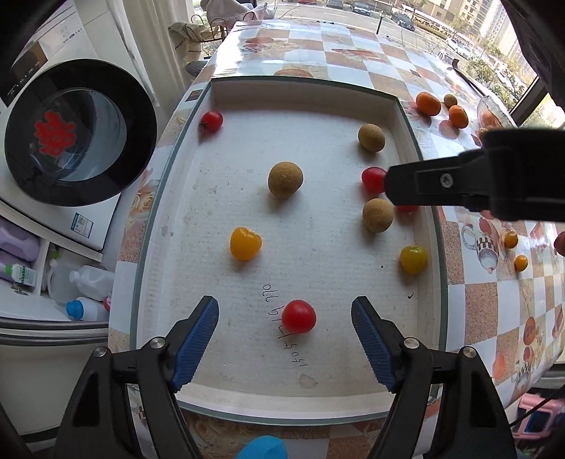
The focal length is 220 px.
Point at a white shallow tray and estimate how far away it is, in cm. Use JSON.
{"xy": [318, 383], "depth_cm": 12.8}
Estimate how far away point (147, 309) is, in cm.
12.6
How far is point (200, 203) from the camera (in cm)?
16.8
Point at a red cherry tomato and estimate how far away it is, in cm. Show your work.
Pixel: (298, 316)
Opposite edges: (280, 316), (316, 316)
Size in the image = 316 - 280 = 36 px
Actual size: about 2.2 cm
Depth = focal length * actual size / size in the image = 220 * 2.2 / 36 = 13.4 cm
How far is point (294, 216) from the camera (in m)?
0.165
